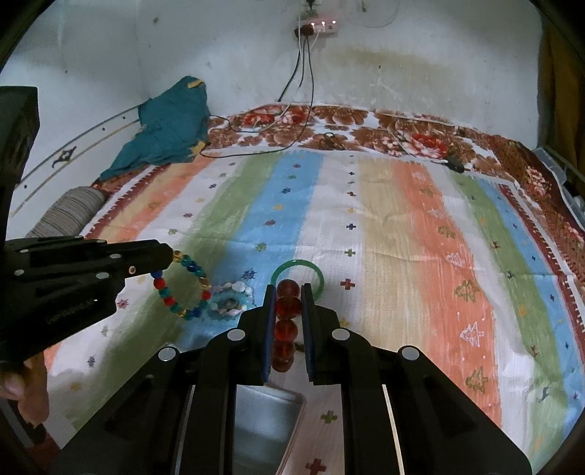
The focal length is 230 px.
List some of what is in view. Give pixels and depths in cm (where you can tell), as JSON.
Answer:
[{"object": "multicolour bead bracelet", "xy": [183, 285]}, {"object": "striped roll", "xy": [70, 212]}, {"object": "grey metal tray", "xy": [267, 420], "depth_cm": 17.0}]

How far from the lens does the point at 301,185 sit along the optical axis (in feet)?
1.622

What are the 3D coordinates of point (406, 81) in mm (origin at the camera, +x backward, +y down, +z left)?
(-648, -630, -457)

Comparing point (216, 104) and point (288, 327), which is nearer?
point (288, 327)

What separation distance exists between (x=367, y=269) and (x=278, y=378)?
0.623ft

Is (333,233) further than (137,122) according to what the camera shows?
No

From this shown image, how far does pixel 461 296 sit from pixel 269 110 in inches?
37.56

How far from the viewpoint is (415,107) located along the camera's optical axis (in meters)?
0.711

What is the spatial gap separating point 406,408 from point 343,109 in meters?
0.947

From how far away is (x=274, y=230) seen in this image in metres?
0.389

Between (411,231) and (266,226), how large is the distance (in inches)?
10.21

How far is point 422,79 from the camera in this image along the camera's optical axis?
615 mm

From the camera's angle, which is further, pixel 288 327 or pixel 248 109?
pixel 248 109

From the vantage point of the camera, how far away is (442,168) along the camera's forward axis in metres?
0.546

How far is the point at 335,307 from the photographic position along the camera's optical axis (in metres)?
0.269

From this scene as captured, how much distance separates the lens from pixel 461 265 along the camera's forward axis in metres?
0.291

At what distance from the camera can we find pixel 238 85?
0.829 m

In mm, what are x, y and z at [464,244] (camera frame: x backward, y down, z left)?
(-324, 10, -314)
